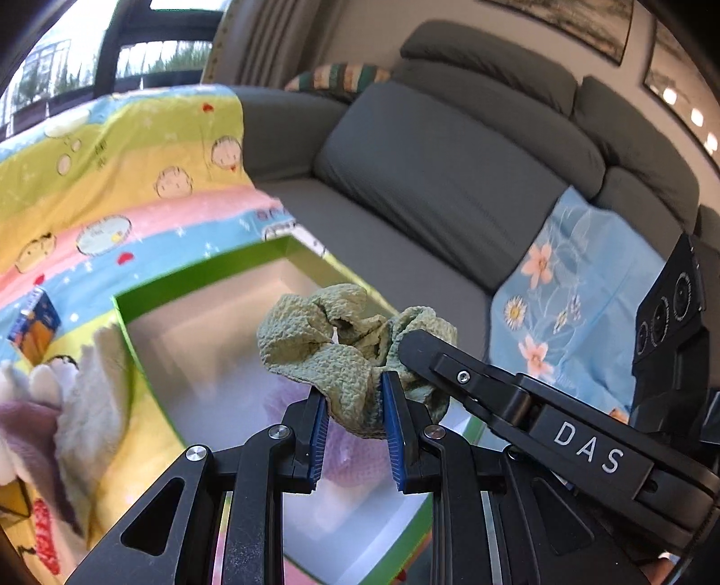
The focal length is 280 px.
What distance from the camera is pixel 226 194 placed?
440 millimetres

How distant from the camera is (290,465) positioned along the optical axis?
2.72 inches

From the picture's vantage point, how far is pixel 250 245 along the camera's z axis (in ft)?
0.833

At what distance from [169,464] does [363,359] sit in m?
0.179

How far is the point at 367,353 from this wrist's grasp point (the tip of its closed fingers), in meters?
0.014

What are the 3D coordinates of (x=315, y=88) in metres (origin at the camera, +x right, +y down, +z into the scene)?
(-0.130, -0.693, 0.664)

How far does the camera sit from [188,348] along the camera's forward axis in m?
0.224

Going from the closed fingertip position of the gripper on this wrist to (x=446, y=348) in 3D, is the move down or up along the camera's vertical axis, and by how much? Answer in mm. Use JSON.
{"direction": "up", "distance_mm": 18}

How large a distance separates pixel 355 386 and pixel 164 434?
17.7 centimetres

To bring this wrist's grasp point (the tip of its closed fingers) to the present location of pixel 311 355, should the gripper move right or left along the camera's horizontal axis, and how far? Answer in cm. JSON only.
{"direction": "left", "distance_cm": 1.9}

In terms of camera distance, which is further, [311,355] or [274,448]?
[311,355]

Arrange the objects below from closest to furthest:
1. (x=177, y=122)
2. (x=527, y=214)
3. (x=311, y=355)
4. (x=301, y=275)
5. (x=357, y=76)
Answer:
(x=311, y=355) < (x=301, y=275) < (x=177, y=122) < (x=527, y=214) < (x=357, y=76)

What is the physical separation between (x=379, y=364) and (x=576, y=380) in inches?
22.51

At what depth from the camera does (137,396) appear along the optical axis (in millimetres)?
174

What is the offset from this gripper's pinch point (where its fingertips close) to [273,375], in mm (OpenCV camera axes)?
(-75, 26, 109)

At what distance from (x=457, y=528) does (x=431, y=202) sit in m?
0.566

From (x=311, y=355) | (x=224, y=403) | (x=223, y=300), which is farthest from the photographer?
(x=223, y=300)

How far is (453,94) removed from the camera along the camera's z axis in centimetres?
54.1

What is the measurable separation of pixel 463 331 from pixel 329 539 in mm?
341

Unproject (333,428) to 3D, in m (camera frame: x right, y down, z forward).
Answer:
(-0.017, 0.086, 0.185)

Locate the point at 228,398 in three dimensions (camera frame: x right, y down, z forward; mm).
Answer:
(-108, 76, 208)

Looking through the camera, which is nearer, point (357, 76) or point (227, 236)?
point (227, 236)

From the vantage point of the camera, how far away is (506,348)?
0.421 m

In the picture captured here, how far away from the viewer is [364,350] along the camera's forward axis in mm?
133

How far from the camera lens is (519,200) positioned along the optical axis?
464 millimetres

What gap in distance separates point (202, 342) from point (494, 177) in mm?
591

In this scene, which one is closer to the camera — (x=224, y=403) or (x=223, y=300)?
(x=224, y=403)
